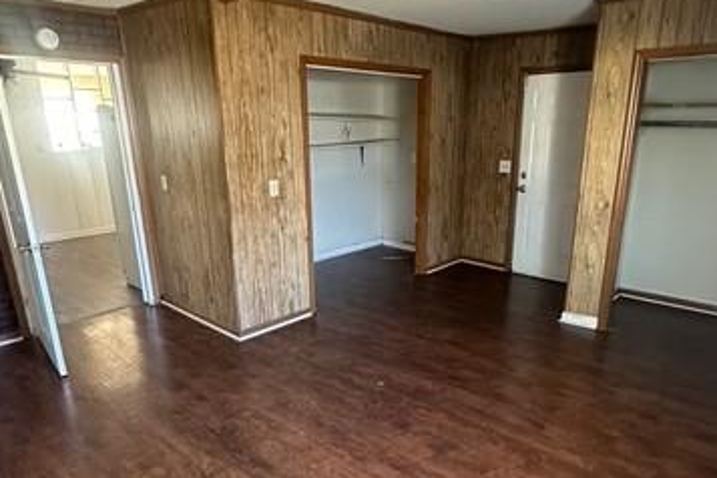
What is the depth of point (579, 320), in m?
4.211
